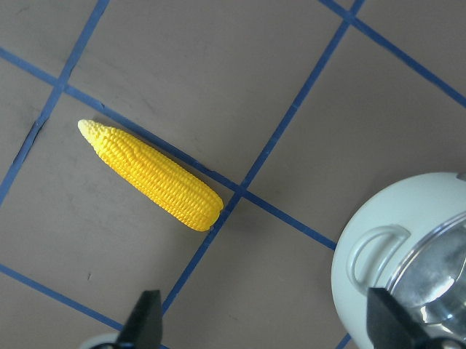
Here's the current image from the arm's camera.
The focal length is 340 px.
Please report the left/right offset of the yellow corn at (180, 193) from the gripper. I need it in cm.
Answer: left by 7.2
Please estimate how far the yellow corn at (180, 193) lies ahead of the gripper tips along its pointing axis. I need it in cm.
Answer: 20.9
